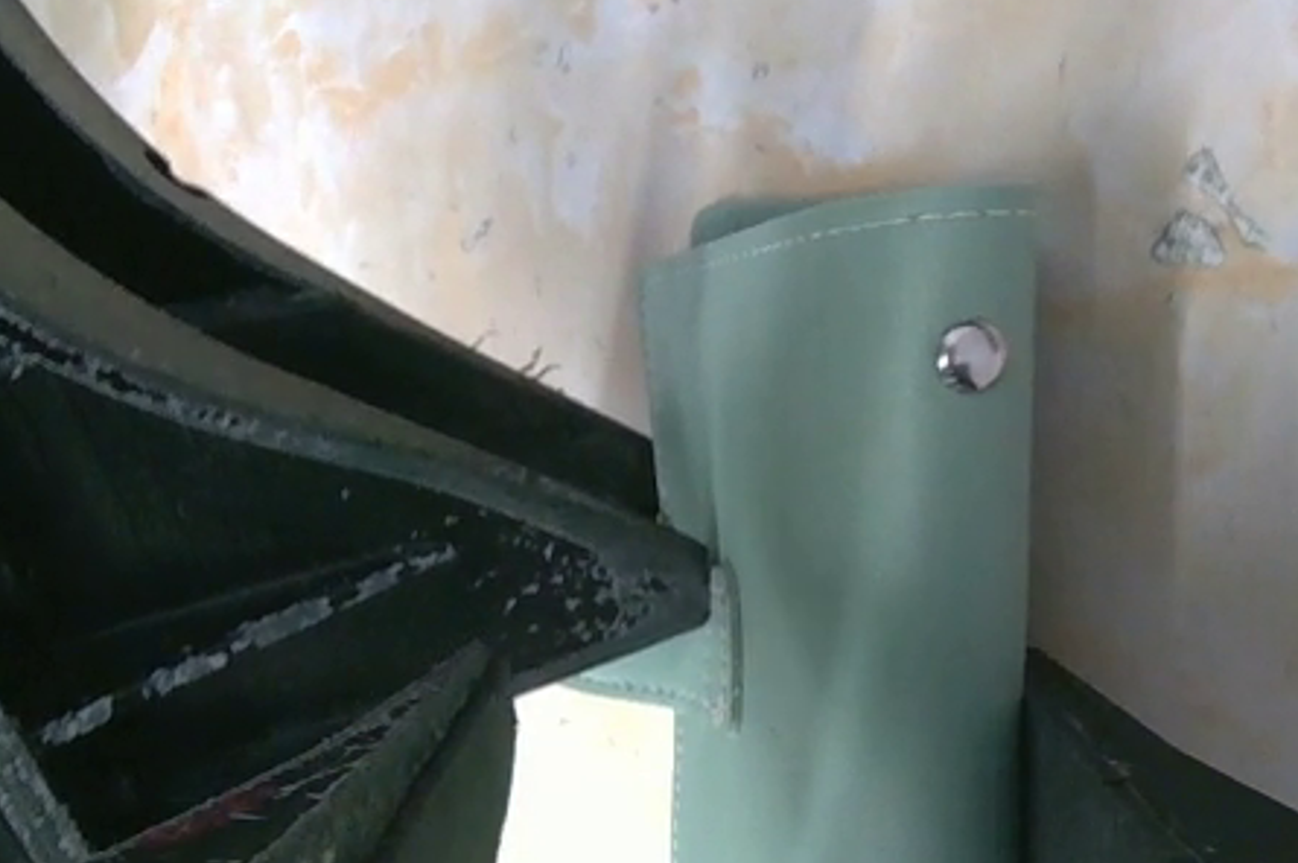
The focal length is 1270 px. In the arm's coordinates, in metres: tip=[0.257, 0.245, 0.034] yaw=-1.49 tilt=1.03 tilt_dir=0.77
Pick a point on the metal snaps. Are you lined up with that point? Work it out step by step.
Metal snaps: pixel (972, 351)
Going straight down, the gripper lands at: (758, 671)
Gap right in the image ≈ 0.033 m
Gap up in the image ≈ 0.038 m
Image right, in the arm's axes = (cos(yaw), sin(yaw)) = (cos(-1.49), sin(-1.49)) = (0.081, -0.997)
Image up, in the arm's axes = (-sin(yaw), cos(yaw)) = (0.997, 0.081)
Move = gap right × image right + gap up × image up = 0.033 × (0.081, -0.997) + 0.038 × (0.997, 0.081) = (0.041, -0.030) m
Target = tip + move = (0.257, 0.245) + (0.041, -0.030) = (0.298, 0.215) m
Length of the move = √(0.041² + (-0.030)²) = 0.051 m
Lined up (within 0.02 m)? 0.051 ≥ 0.02, so no
